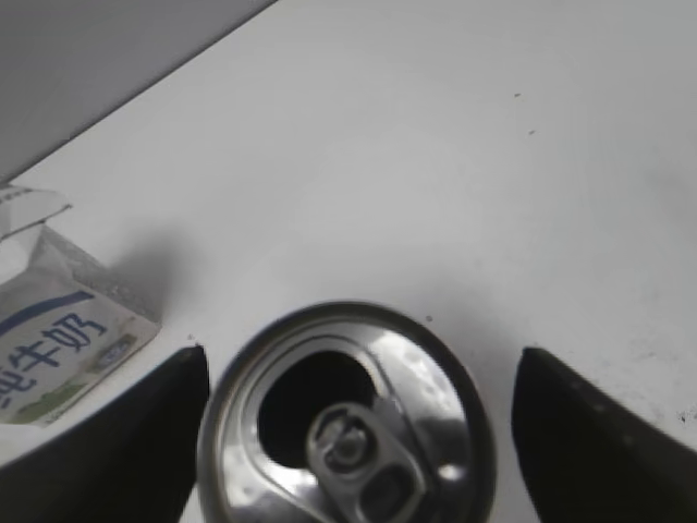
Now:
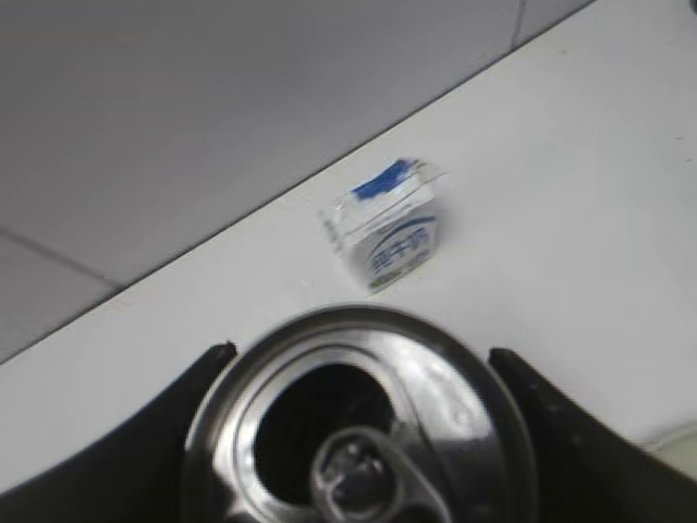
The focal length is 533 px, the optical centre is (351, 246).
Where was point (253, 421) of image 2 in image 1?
moved
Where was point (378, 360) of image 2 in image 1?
moved
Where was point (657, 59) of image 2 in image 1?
out of view
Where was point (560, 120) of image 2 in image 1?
[384, 63]
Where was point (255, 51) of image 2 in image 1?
out of view
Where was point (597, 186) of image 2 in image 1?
[440, 158]
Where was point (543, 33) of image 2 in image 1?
out of view
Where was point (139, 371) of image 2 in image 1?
out of view
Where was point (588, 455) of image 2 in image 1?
on the gripper
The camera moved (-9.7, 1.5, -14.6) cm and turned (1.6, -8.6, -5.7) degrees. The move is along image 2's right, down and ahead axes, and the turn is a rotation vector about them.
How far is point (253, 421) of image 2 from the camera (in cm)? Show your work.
Match in image 1: it moved, so can't triangulate
Estimated depth ≈ 8.2 cm
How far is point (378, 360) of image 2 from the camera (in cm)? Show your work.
Match in image 1: it moved, so can't triangulate
Estimated depth ≈ 8.5 cm
